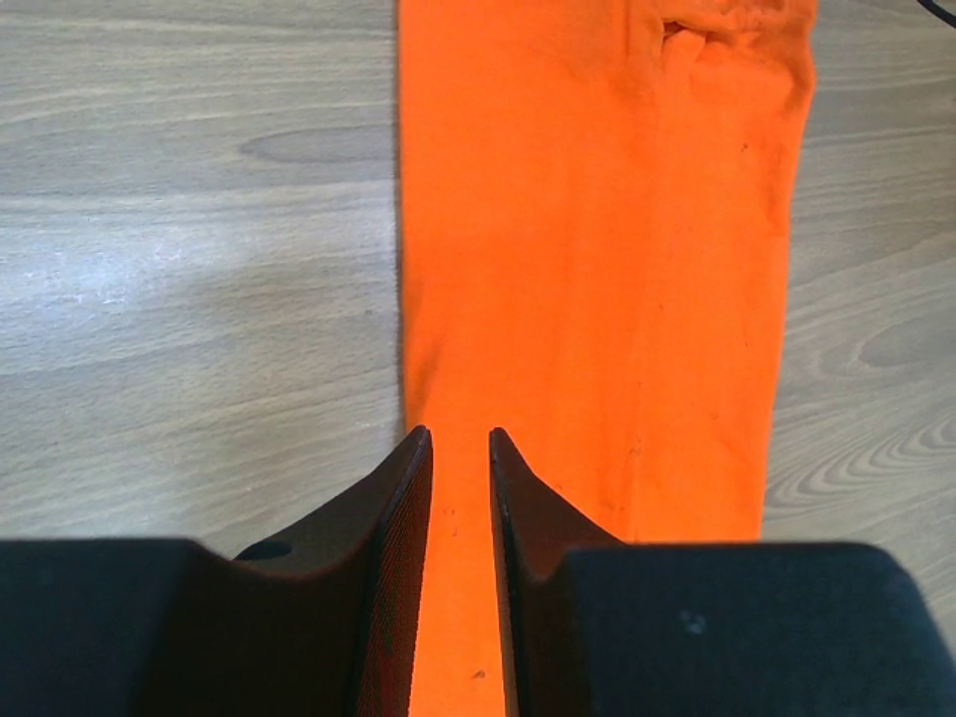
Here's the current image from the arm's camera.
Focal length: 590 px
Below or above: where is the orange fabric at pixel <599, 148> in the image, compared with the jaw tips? Above
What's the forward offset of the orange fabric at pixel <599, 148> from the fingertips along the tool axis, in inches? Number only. 6.5
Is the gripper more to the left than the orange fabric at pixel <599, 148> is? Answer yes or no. Yes
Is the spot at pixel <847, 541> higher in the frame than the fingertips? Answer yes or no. No
